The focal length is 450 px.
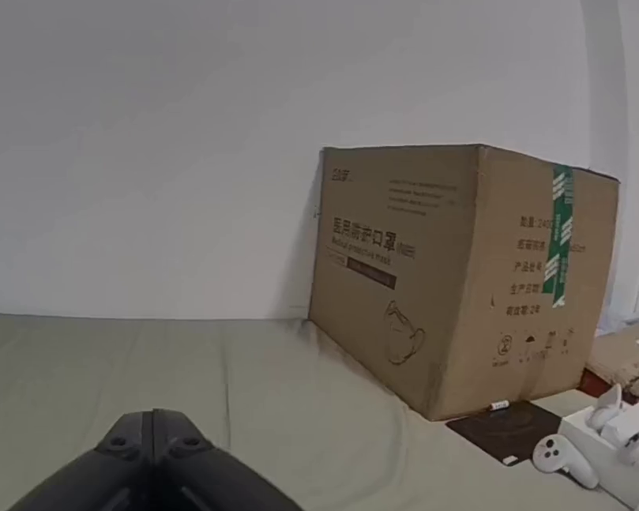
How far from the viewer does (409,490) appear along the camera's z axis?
59.0 cm

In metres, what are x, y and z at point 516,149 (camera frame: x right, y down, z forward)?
(0.775, -0.373, 1.627)

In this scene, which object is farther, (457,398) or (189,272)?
(189,272)

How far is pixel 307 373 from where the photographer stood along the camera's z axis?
0.94 metres

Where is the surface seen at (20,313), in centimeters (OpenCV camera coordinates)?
(-73.7, 16.1, 94.4)

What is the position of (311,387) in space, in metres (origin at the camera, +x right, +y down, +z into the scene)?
(-0.006, 0.258, 0.879)

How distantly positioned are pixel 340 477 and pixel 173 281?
727 millimetres

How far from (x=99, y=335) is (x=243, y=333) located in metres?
0.36

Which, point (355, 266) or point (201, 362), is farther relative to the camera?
point (355, 266)

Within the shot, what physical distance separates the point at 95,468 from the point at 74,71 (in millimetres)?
1115

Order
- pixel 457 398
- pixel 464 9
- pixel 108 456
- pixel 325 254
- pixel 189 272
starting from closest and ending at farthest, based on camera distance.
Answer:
pixel 108 456
pixel 457 398
pixel 189 272
pixel 325 254
pixel 464 9

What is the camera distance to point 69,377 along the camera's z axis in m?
0.71

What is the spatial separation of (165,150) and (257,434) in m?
0.73

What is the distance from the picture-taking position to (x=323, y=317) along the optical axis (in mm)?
1255

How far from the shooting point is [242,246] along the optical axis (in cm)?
120.6

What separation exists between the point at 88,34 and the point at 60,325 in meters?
0.74

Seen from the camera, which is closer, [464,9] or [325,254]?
[325,254]

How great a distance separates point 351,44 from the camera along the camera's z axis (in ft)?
4.07

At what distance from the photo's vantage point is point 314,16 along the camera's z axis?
3.854 ft

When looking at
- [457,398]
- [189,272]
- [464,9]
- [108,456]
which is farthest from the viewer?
[464,9]

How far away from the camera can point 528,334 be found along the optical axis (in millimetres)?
883

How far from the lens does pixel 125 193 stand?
3.395 ft

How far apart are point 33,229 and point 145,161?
0.34 metres
